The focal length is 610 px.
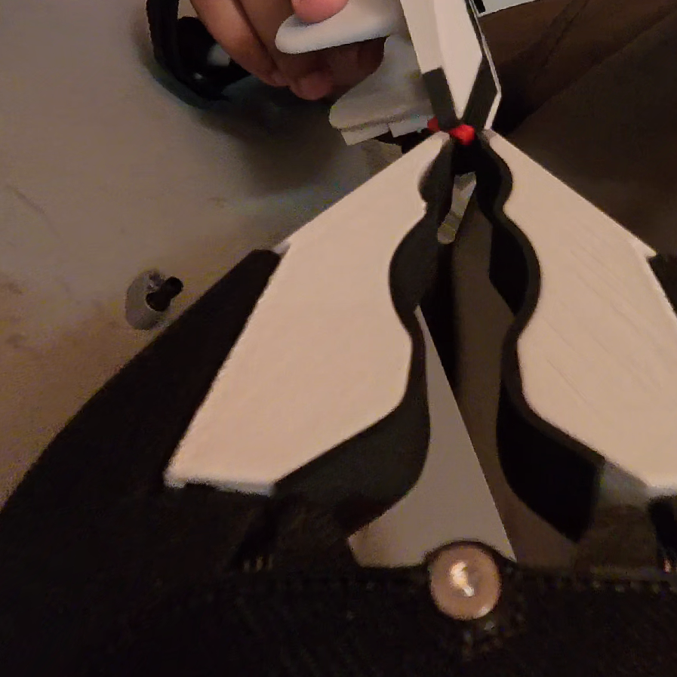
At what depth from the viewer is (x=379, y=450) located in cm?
7.4

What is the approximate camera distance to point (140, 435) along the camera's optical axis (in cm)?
7.9

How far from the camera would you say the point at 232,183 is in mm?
255

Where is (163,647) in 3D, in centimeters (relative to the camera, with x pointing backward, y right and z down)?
(-5.9, -1.2, 2.3)

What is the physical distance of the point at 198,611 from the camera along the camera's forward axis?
2.37 inches

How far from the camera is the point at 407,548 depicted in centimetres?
20.6

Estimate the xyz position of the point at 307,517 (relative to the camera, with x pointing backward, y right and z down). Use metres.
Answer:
(-0.067, -0.002, 0.016)

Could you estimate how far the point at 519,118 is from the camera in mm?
368

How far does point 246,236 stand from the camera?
0.240 meters

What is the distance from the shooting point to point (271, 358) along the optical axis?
8.4 centimetres

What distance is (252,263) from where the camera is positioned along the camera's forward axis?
0.323 feet
